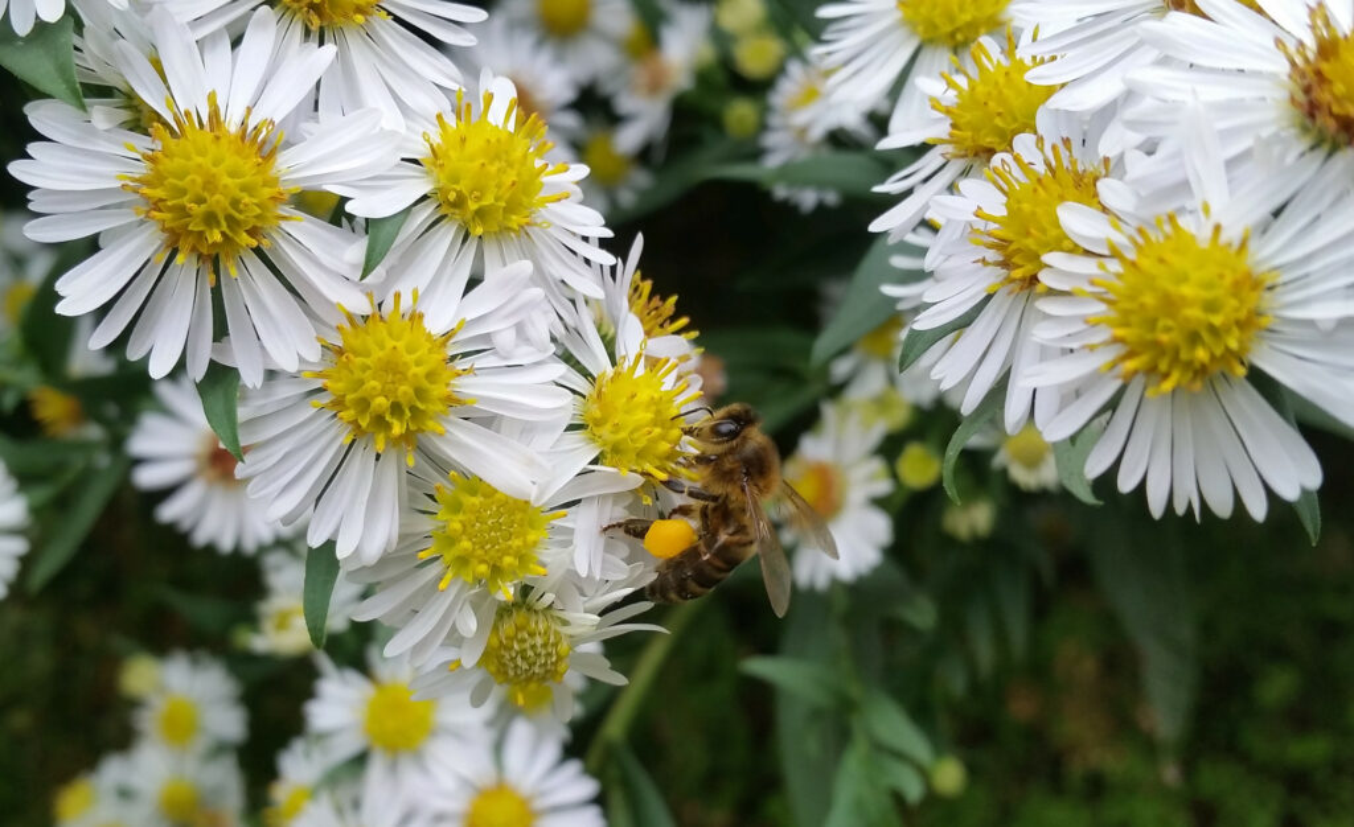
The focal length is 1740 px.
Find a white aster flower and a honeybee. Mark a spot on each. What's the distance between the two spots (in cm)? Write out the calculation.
White aster flower: at (202, 202), depth ~ 10.3 cm
Honeybee: at (730, 513), depth ~ 12.0 cm
Gap in the image plane ~ 3.7 cm
Depth gap = 12.0 - 10.3 = 1.7 cm
Distance = sqrt(gap in the image plane**2 + depth gap**2) = sqrt(3.7**2 + 1.7**2) = 4.1 cm
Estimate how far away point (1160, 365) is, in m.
0.10
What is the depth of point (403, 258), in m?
0.11
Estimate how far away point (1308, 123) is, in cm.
9.9
